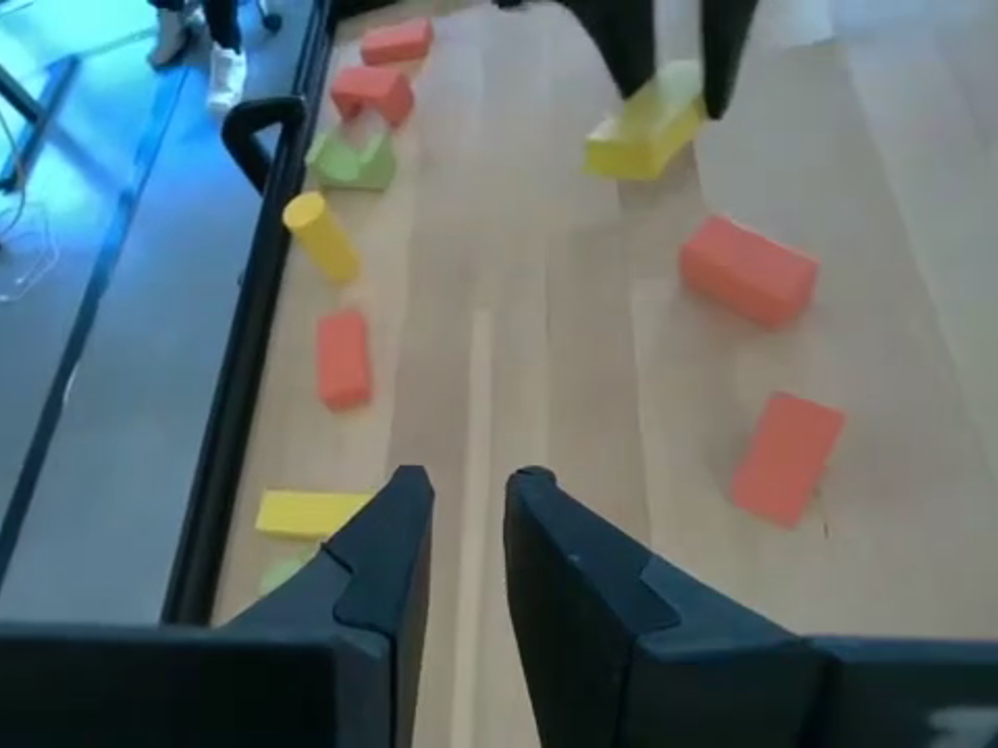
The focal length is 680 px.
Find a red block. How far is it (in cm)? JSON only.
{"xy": [342, 331], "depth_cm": 43.8}
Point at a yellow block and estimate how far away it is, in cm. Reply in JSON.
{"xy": [641, 136], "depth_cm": 23.4}
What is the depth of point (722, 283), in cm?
35.5
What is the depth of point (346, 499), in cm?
37.6
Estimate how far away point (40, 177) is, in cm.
247.0
